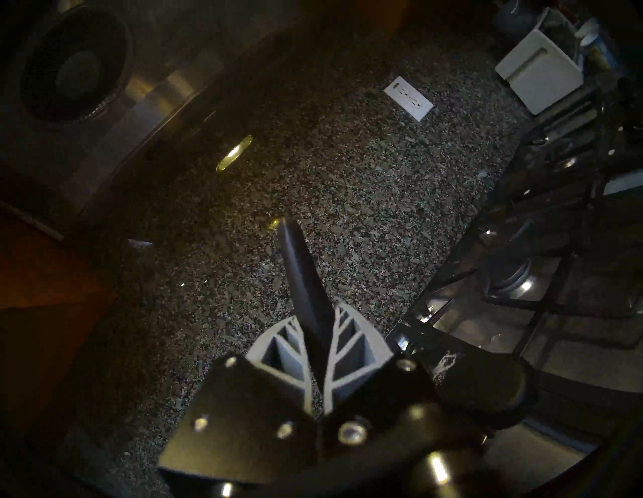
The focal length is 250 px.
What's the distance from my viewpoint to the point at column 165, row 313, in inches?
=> approx. 17.4 in
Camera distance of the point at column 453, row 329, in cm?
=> approx. 30.6 cm
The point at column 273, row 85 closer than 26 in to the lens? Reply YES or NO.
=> YES
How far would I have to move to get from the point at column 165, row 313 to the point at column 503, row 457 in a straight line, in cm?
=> approx. 53.5 cm
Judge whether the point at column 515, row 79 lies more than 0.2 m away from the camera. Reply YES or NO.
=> YES
